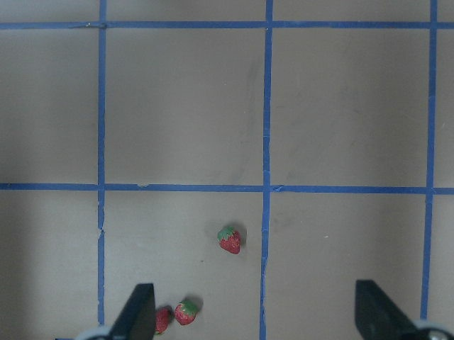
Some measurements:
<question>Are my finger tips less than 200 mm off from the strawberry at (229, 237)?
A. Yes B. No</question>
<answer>B</answer>
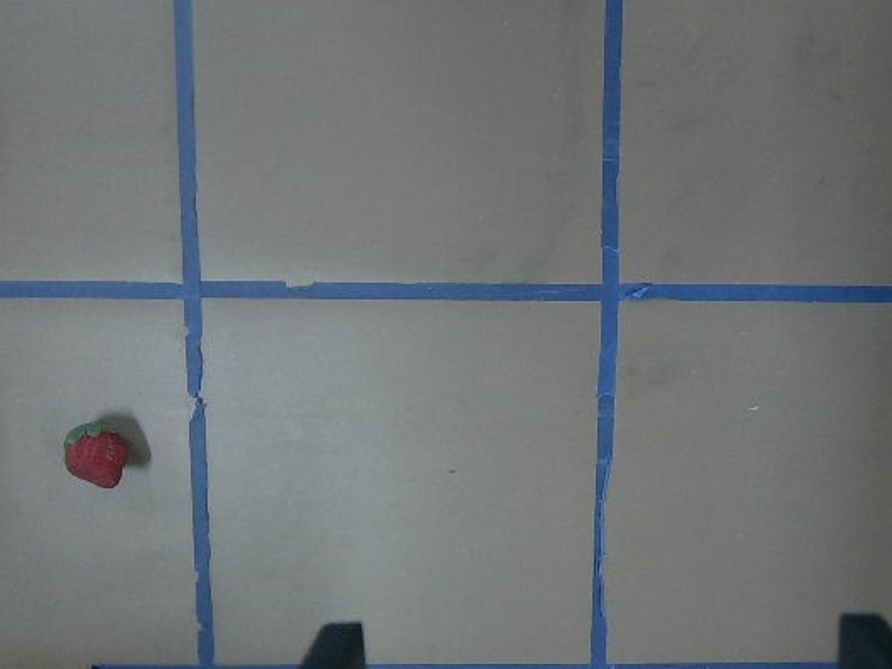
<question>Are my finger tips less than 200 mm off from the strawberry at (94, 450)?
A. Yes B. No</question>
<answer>B</answer>
